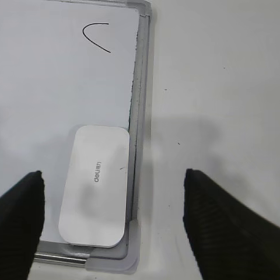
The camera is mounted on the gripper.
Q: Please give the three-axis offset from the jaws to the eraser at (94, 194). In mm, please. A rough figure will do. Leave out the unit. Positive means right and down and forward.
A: [-16, 96, 123]
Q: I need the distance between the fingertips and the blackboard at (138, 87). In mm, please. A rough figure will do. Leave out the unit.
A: 299
